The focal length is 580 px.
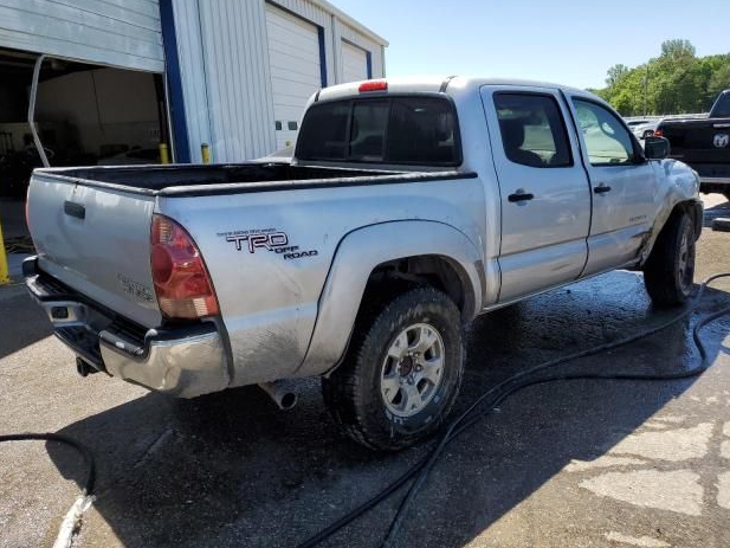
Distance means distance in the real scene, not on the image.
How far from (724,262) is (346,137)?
540 cm

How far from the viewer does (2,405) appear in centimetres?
369

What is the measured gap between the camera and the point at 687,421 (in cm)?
330

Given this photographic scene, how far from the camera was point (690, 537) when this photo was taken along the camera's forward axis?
2360 mm

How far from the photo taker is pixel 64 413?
3575 millimetres

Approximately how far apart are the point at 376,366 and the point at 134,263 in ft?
3.94

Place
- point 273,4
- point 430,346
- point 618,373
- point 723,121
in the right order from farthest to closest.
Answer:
point 273,4, point 723,121, point 618,373, point 430,346

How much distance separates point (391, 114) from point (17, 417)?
2.99m

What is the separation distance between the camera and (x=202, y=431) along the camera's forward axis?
10.9 ft

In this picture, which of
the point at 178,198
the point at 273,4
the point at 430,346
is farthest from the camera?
the point at 273,4

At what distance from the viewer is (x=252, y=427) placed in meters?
3.34

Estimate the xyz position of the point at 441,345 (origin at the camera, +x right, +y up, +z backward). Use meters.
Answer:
(0.42, -0.39, -3.18)

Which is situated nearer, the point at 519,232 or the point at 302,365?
the point at 302,365

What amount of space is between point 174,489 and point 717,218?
988 cm

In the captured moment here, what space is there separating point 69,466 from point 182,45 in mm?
8470

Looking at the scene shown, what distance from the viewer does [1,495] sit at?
2763mm

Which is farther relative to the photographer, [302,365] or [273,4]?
[273,4]

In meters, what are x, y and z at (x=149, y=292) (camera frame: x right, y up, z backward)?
(-0.87, -0.08, -2.35)

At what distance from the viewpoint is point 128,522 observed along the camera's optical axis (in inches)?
99.6

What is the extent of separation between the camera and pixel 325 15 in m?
14.7

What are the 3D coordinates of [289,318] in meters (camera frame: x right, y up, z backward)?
(-0.32, -0.19, -2.46)

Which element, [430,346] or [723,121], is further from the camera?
[723,121]

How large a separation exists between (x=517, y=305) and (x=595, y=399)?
2.02 m
